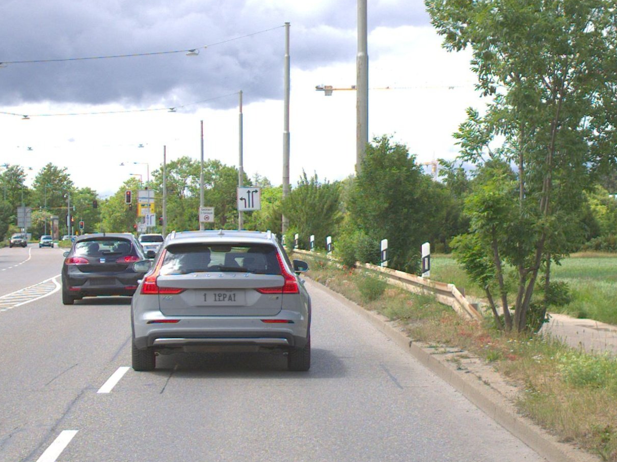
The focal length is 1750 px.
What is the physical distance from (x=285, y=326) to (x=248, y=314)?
37cm

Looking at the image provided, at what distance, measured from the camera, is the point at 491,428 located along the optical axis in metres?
13.7

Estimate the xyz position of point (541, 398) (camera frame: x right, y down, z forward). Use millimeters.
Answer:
(1845, 1325, 13900)

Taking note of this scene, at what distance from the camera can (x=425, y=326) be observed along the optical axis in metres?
23.7

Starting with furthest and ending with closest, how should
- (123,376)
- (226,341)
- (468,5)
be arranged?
(468,5)
(123,376)
(226,341)

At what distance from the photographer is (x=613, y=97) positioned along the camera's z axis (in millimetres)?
20187

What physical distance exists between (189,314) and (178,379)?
106 centimetres

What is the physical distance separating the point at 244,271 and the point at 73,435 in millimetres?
5904

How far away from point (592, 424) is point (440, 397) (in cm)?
426

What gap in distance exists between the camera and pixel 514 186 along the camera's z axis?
19.3 m

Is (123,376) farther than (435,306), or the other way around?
(435,306)

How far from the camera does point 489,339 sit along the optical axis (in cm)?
1984

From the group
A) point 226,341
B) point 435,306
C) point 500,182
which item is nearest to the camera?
point 226,341

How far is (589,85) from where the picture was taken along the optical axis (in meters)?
19.2

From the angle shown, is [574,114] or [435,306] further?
[435,306]

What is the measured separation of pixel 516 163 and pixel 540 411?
757cm

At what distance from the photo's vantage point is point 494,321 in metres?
21.1

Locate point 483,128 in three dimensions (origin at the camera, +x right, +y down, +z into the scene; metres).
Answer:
(2.09, -1.22, 20.95)

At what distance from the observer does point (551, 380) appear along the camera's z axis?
15.2m

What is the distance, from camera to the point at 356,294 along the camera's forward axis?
36072 mm

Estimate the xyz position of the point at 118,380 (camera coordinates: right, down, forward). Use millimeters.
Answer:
(-1899, 1490, 17443)

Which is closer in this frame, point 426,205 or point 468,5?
point 468,5

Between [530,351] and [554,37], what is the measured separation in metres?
3.25
